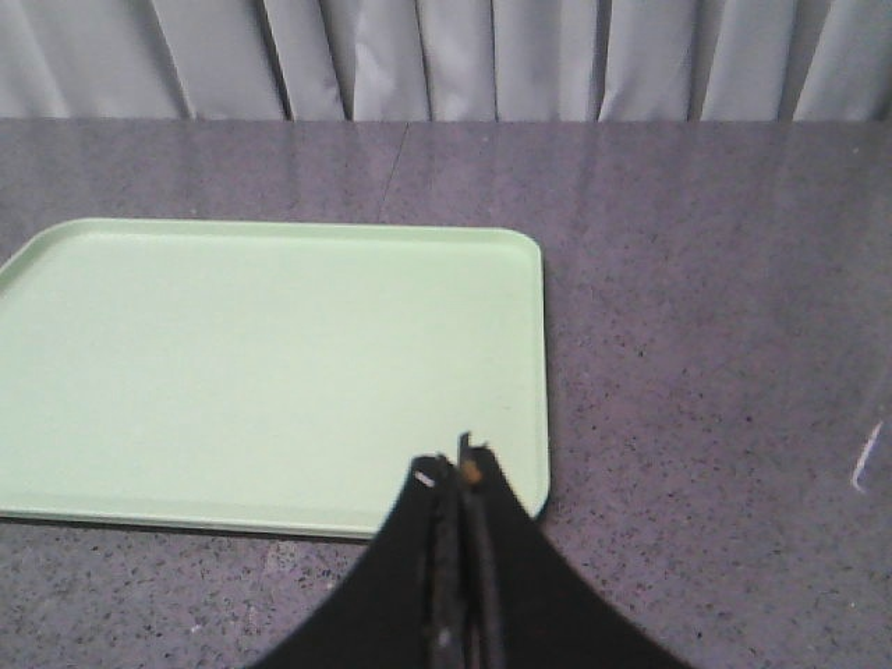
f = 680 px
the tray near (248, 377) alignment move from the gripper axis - left: 118 mm, then down: 102 mm
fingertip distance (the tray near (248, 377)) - 308 mm
